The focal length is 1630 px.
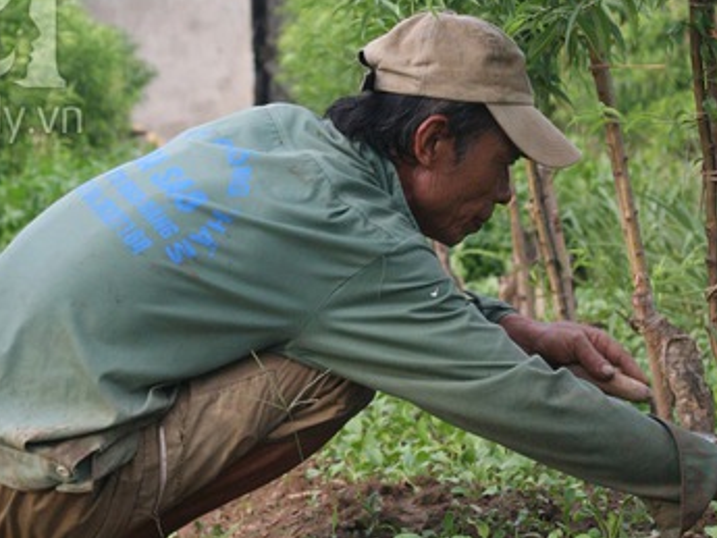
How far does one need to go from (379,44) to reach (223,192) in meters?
0.44

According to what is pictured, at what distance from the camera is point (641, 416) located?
2.90 m

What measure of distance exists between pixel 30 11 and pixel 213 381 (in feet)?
17.3

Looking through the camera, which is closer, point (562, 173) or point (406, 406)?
point (406, 406)

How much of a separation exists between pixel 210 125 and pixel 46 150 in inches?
297

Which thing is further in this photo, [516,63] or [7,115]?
[7,115]

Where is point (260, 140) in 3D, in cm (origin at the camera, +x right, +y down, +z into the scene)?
(-19, -25, 316)

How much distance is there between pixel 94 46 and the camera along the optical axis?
1021cm

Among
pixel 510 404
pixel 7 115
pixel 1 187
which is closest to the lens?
pixel 510 404

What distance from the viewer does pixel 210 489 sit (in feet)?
10.9

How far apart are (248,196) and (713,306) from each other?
94cm

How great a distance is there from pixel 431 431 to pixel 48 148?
21.1 ft

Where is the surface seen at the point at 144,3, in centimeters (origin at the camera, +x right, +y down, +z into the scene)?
(-192, -240, 1480)

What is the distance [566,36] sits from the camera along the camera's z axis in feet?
10.4

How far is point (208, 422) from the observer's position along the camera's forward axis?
3150 mm

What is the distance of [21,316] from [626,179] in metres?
1.32

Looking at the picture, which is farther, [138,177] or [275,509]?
[275,509]

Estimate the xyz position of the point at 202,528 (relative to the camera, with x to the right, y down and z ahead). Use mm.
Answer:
(-404, 676, 4292)

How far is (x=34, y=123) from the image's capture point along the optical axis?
27.8 feet

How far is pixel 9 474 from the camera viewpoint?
3115mm

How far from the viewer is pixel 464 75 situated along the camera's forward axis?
307 centimetres

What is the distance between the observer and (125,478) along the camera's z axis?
10.3 ft

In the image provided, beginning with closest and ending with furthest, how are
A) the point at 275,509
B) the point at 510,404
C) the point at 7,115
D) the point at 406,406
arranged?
the point at 510,404, the point at 275,509, the point at 406,406, the point at 7,115
